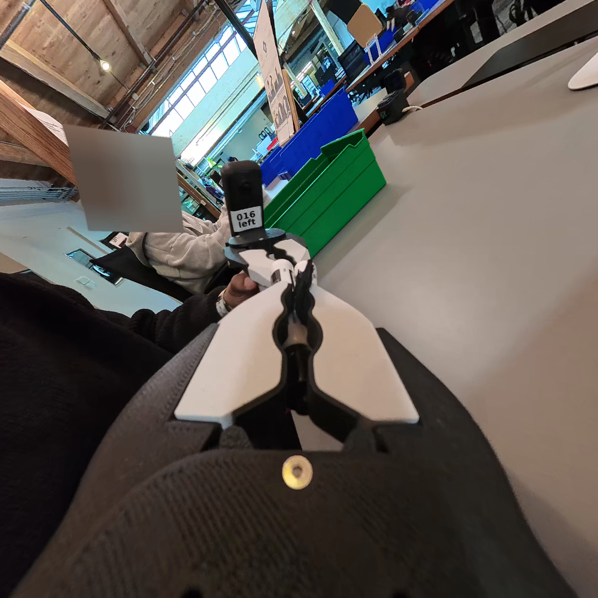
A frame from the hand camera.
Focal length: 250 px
Q1. What's the camera's distance to the surface at (530, 256) (meters)?
A1. Roughly 0.20 metres from the viewpoint.

Q2. What depth would a depth sensor at the camera report for the surface at (44, 267) (meters)?
A2. About 3.28 metres from the camera.

Q3. As seen in the photo, which lies farther from the camera: the surface at (44, 206) or the surface at (65, 29)?
A3. Looks like the surface at (44, 206).

Q4. The surface at (129, 356) vs the surface at (268, 170), which is nearer the lens?
A4. Looks like the surface at (129, 356).

Q5. Depth of the surface at (264, 345) from the viewer (meters)?
A5. Somewhere near 0.09 metres.

Q6. How far would I have to move to get from the surface at (129, 356) to the surface at (268, 170) in a straight line (meters)?
A6. About 1.32 metres apart.

